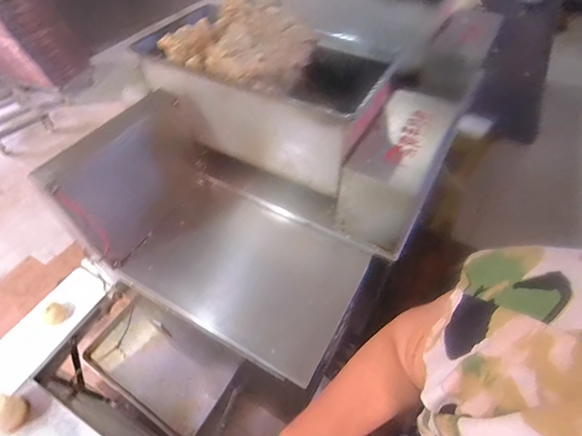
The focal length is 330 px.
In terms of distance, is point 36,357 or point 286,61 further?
point 36,357

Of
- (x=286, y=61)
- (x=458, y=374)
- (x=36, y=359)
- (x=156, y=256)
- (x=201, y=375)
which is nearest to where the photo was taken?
(x=458, y=374)

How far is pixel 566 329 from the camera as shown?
0.189m

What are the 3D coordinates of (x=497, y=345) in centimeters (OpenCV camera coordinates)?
(13.3, 8.2, 21.6)

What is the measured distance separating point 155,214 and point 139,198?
49mm

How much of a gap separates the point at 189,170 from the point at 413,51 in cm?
84.6

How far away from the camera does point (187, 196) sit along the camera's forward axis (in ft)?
2.477

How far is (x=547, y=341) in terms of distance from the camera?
0.195 metres

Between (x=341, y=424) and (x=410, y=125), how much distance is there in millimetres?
498

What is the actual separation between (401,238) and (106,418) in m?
1.353

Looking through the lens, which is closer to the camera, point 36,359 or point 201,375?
point 36,359

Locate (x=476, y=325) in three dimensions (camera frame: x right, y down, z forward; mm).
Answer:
(154, 89, 277)

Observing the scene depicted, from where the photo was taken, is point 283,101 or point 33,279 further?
point 33,279

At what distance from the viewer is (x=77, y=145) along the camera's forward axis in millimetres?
658

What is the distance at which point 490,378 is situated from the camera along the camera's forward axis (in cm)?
22.2

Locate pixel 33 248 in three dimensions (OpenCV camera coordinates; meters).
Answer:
(-1.556, 0.187, 2.021)

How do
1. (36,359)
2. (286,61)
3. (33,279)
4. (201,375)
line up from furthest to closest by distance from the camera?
(33,279)
(201,375)
(36,359)
(286,61)

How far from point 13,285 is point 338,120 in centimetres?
212.0

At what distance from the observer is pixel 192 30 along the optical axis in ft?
1.933

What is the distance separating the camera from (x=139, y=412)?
135.7 cm

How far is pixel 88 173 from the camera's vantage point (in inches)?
26.65

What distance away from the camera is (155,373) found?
149.6 centimetres

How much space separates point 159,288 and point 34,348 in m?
0.460
